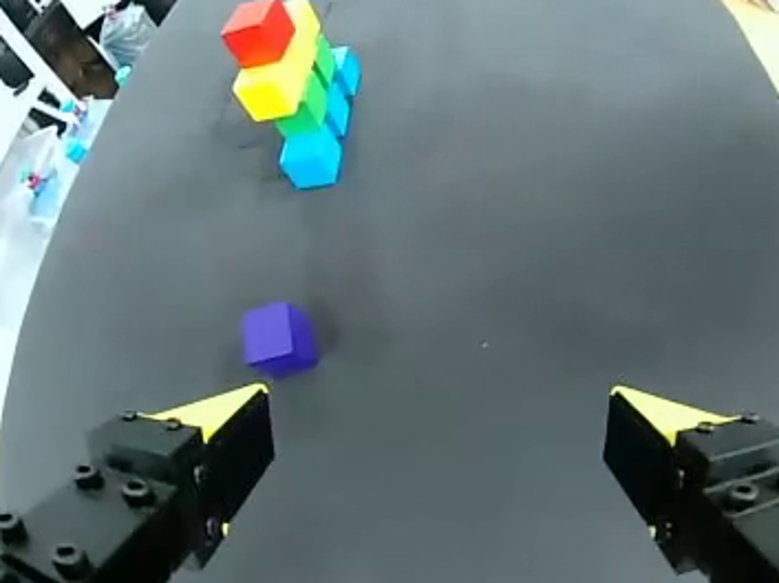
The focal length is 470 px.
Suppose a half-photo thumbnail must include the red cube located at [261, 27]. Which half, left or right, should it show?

left

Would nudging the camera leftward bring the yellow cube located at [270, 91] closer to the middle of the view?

yes

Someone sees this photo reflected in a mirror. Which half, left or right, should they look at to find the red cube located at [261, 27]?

right

